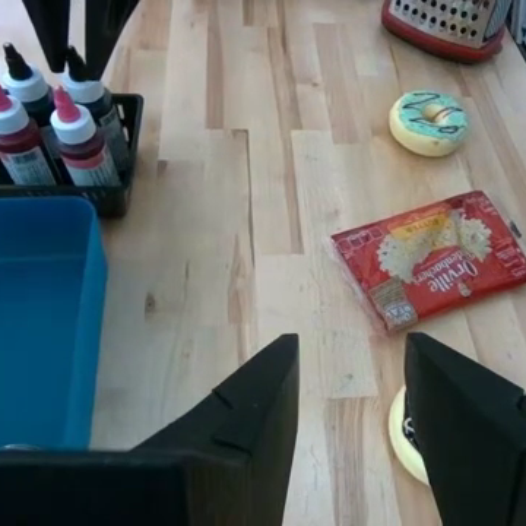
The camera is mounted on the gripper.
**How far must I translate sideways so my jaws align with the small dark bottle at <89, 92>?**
18 cm to the left

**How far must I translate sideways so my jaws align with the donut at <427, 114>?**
11 cm to the right

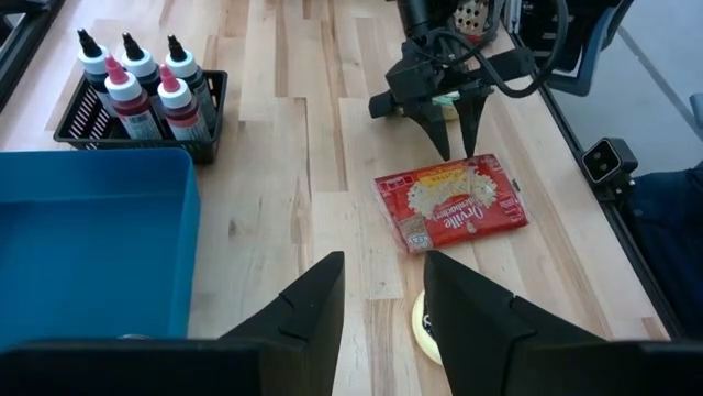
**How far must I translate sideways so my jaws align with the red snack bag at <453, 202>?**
10 cm to the right

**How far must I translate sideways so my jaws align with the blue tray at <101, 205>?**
28 cm to the left

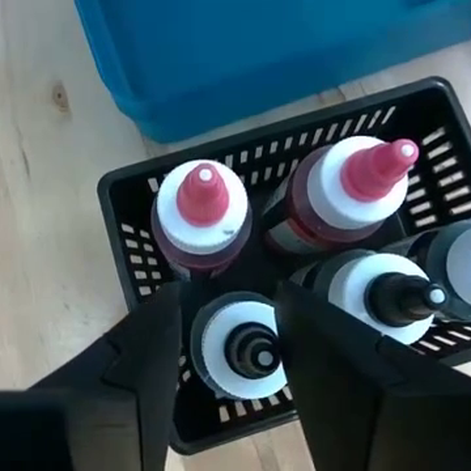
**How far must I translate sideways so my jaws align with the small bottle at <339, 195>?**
3 cm to the right

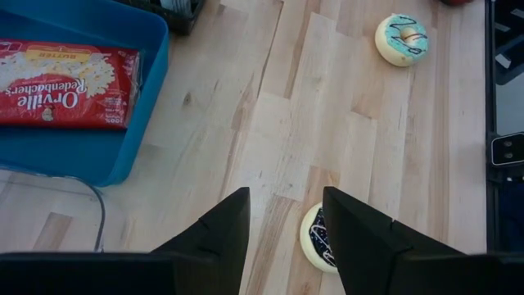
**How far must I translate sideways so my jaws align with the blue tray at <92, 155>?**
20 cm to the left

